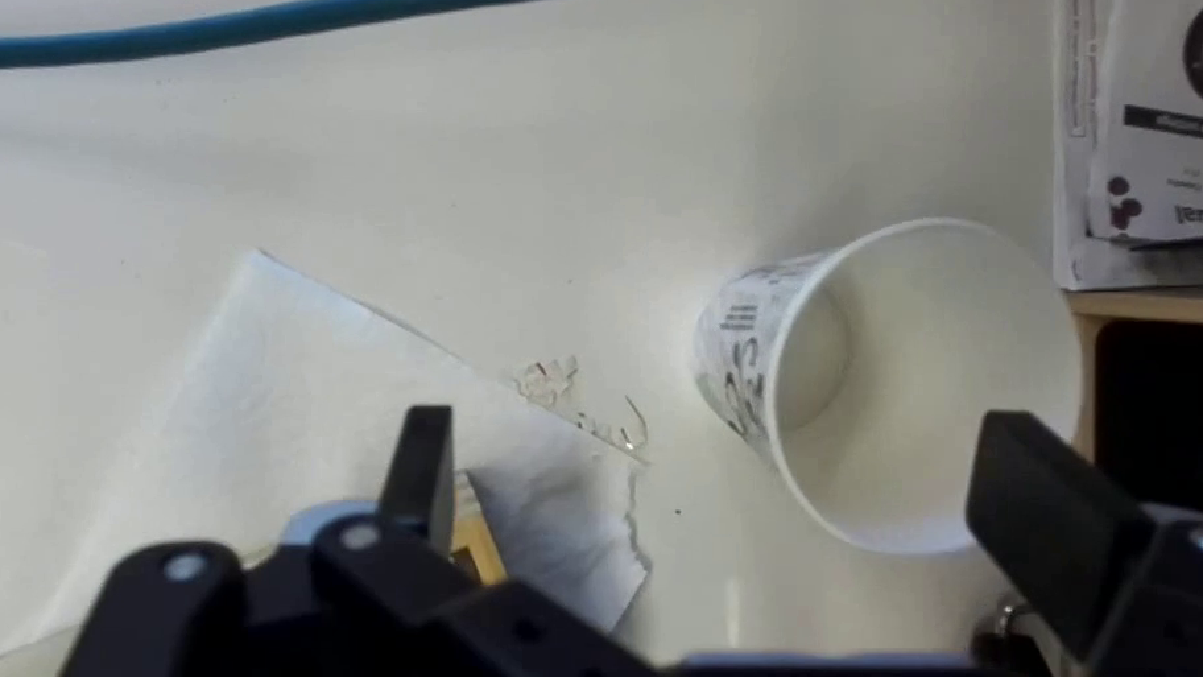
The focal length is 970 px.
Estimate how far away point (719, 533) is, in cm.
37.3
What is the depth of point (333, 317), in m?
0.339
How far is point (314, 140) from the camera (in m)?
0.334
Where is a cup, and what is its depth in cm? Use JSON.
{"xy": [888, 337], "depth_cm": 35.6}
